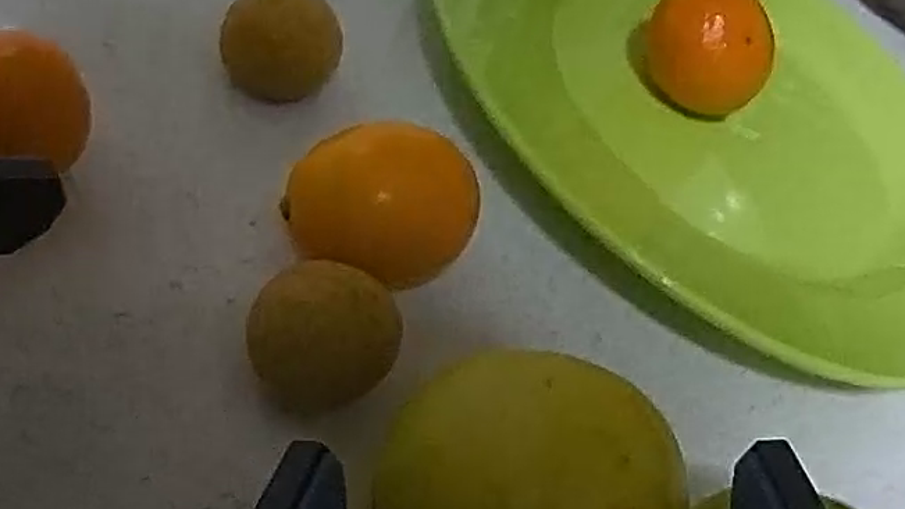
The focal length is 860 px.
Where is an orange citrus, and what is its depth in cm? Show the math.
Position in the image: (382, 202)
Opposite edges: (295, 166), (473, 231)
Span in the image = √((473 - 295)² + (231 - 166)²) = 189 px
True span ≈ 3.6 cm
Distance from the camera = focal length · true span / span in the image = 860 · 3.6 / 189 = 16.4 cm
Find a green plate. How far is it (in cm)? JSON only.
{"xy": [830, 227], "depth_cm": 25.9}
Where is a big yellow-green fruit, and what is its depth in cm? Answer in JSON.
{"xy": [528, 490], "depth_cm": 10.8}
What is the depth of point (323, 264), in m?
0.147
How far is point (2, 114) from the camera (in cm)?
12.8
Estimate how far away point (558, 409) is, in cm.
11.6
